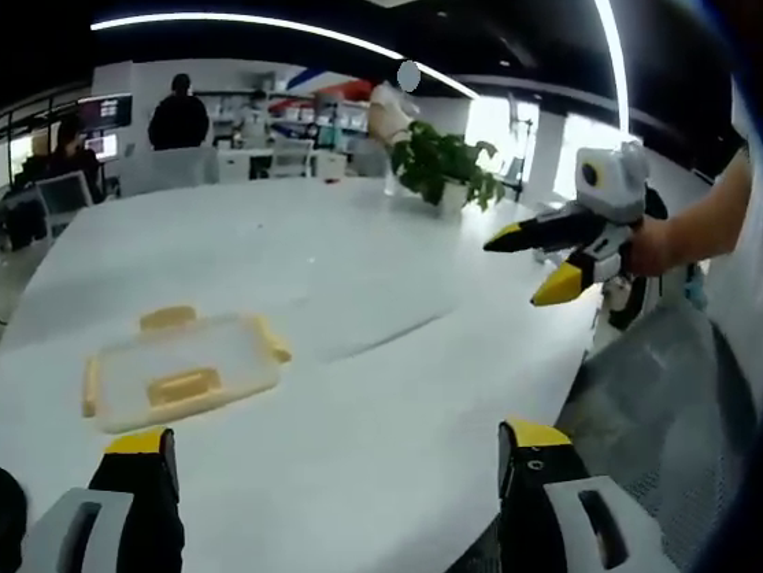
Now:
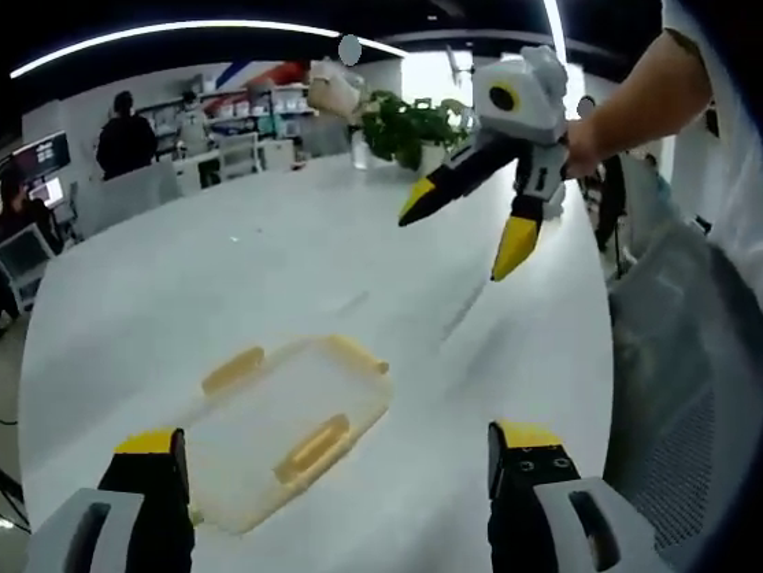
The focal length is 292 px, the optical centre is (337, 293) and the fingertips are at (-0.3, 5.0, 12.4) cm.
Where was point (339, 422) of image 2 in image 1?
[209, 374]
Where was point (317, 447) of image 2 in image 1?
[185, 386]
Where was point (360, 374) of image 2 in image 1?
[260, 354]
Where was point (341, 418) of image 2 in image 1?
[213, 372]
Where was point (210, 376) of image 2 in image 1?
[145, 316]
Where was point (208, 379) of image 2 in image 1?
[144, 318]
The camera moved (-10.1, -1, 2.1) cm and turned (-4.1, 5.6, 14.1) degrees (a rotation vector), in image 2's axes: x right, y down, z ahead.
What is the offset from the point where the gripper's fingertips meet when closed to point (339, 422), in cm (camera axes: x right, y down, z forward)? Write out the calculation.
Same point in image 1: (209, 374)
Lens distortion: too large to triangulate
Depth by eye ≈ 17.0 cm
Right of the camera ≈ 0.1 cm
Down from the camera ≈ 8.1 cm
Offset = (right, down, depth) - fingertips = (0.1, 8.1, 17.0) - (-0.3, 5.0, 12.4) = (0.4, 3.1, 4.6) cm
Would the fingertips close on that exact spot? no
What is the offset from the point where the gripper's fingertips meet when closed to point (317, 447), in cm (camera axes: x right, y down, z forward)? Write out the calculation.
Same point in image 1: (185, 386)
Lens distortion: too large to triangulate
Depth by eye ≈ 15.9 cm
Right of the camera ≈ -1.3 cm
Down from the camera ≈ 9.3 cm
Offset = (right, down, depth) - fingertips = (-1.3, 9.3, 15.9) - (-0.3, 5.0, 12.4) = (-1.0, 4.3, 3.5) cm
Would the fingertips close on that exact spot? no
